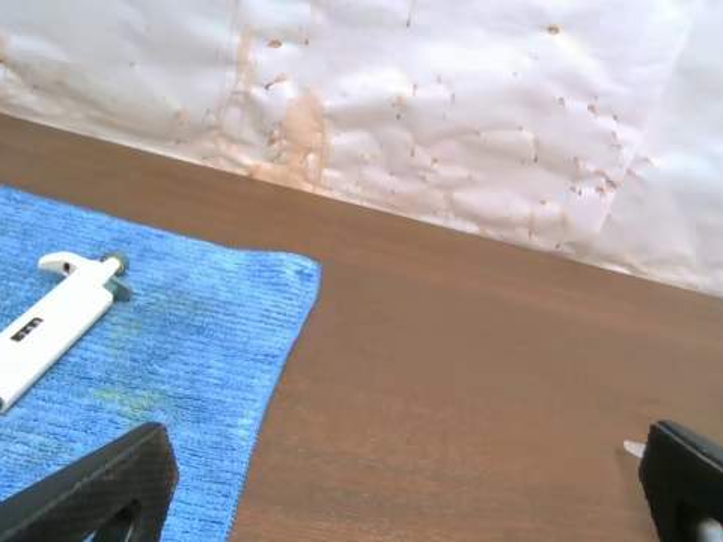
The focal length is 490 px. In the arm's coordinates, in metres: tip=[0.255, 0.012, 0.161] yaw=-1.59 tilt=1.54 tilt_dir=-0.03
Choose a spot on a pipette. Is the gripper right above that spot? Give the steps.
Pipette: at (30, 339)
Going straight down, the gripper lands: below the picture
Error right in the picture: about -0.190 m
Error up in the picture: about 0.145 m
Picture right, in the arm's axes = (cos(yaw), sin(yaw)) = (cos(-1.59), sin(-1.59)) = (-0.019, -1.000)
Picture up, in the arm's axes = (-sin(yaw), cos(yaw)) = (1.000, -0.019)
Move = error right * picture right + error up * picture up = -0.190 * (-0.019, -1.000) + 0.145 * (1.000, -0.019) = (0.149, 0.187) m
New position = tip + move = (0.255, 0.012) + (0.149, 0.187) = (0.404, 0.199) m
Distance to move = sqrt(0.149^2 + 0.187^2) = 0.239 m
Lined up (within 0.02 m)? 0.239 >= 0.02, so no
